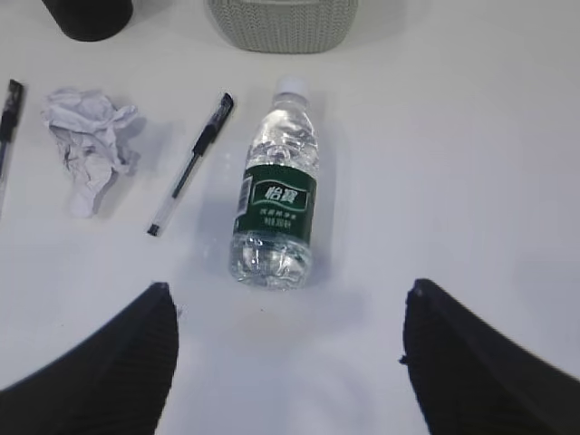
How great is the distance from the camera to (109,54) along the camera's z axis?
0.456m

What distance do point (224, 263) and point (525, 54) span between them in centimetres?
35.0

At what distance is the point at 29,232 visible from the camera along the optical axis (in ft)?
1.262

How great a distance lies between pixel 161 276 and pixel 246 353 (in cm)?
9.4

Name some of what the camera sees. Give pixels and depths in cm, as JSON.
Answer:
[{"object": "bottle", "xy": [276, 203], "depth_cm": 32.4}, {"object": "pen", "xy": [190, 164], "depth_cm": 39.9}, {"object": "basket wall", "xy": [282, 19], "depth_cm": 39.1}, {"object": "paper", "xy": [89, 145], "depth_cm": 36.5}]

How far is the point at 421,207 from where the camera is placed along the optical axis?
0.380 meters

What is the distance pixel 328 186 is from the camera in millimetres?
392

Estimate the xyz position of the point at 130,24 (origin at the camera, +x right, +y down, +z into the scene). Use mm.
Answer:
(-169, -186, 471)

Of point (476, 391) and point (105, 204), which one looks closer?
point (476, 391)

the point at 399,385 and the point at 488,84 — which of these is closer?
the point at 399,385

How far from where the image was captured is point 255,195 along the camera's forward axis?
0.330 meters

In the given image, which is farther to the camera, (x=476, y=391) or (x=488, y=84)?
(x=488, y=84)

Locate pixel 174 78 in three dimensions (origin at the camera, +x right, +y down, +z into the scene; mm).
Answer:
(-116, -121, 442)

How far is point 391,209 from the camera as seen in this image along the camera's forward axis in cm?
38.1

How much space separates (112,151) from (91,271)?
0.100 metres

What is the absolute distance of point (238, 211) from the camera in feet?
1.108

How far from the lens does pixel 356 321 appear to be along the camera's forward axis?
34.7cm

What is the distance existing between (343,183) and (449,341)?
0.305 metres
